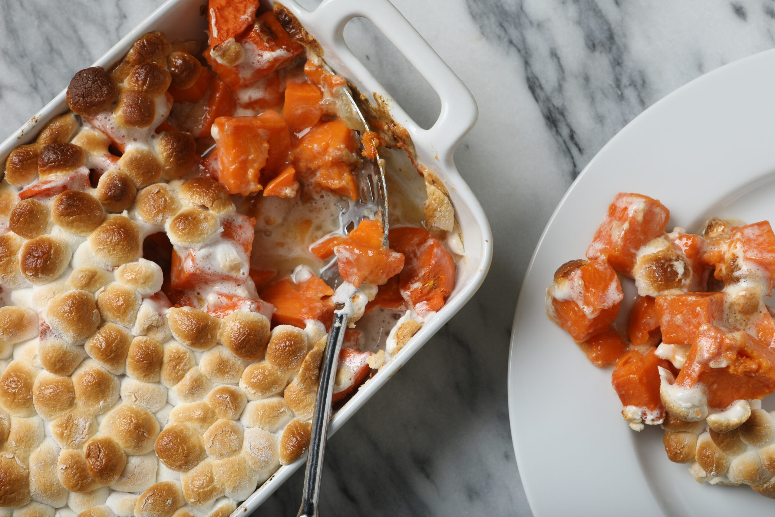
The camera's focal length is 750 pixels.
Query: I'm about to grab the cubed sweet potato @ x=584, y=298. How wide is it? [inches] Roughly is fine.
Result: 1
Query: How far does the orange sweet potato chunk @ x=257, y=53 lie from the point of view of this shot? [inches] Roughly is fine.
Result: 12
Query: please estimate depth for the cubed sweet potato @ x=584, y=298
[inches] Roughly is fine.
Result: 11
